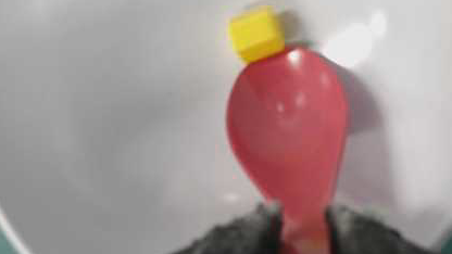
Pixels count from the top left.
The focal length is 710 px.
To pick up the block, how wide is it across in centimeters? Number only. 1.6
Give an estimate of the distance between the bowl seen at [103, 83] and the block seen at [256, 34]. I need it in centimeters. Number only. 5.2
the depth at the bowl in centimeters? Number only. 22.5
